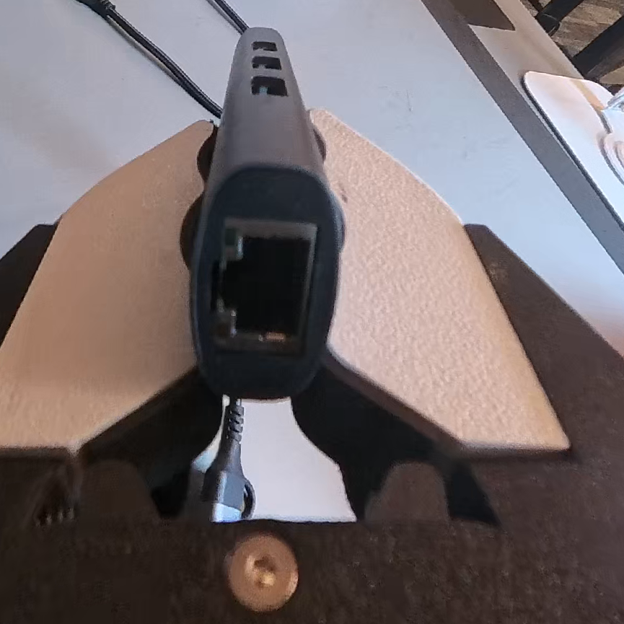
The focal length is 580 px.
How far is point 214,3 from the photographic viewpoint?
1.000 feet

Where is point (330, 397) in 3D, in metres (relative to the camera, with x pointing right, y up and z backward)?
(0.002, -0.009, -0.076)

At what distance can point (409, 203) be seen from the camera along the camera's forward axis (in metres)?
0.10

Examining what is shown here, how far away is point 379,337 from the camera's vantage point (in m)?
0.08

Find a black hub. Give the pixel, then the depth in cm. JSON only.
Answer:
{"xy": [260, 221], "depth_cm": 5.8}

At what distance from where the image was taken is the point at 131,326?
0.08m

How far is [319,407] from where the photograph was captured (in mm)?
79

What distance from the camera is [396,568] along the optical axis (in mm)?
58

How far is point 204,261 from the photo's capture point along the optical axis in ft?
0.20

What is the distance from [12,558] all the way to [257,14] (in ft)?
1.10

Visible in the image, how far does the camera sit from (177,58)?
0.27 metres

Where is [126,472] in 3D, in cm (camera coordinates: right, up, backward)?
(-1.9, -1.5, -6.5)
